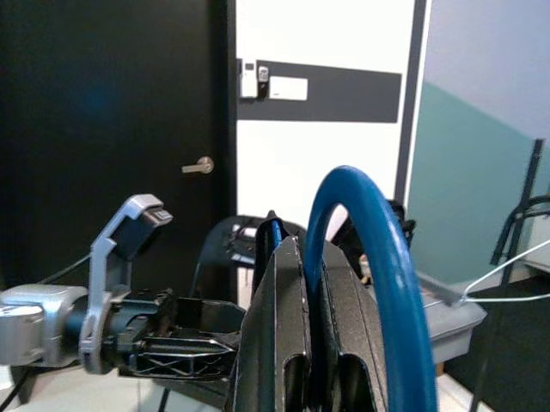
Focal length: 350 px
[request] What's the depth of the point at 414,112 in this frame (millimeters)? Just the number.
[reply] 1431
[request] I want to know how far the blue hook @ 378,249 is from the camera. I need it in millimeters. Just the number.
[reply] 58
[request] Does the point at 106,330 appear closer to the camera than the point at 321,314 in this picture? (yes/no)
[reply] No.
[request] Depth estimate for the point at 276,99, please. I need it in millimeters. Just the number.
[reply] 1256
